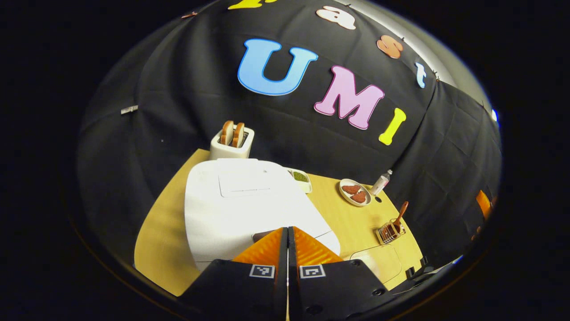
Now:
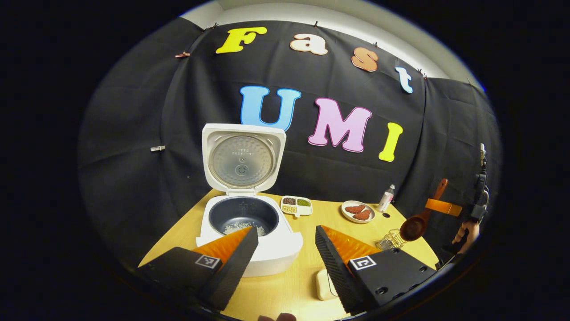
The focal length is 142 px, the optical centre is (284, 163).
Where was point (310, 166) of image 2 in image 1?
[311, 137]
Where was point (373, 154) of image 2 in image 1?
[374, 135]
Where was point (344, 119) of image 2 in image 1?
[356, 93]
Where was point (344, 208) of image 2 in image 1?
[342, 187]
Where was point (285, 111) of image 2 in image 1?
[295, 70]
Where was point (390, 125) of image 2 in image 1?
[396, 110]
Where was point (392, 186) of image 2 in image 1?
[390, 171]
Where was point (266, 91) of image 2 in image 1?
[277, 46]
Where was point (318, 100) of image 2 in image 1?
[334, 68]
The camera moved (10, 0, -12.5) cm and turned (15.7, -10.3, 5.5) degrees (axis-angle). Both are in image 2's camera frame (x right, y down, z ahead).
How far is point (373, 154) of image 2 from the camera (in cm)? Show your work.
In image 1: (374, 135)
Lens distortion: too large to triangulate
Depth ≈ 77.9 cm
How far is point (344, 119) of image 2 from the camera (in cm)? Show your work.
In image 1: (356, 93)
Lens distortion: too large to triangulate
Depth ≈ 71.2 cm
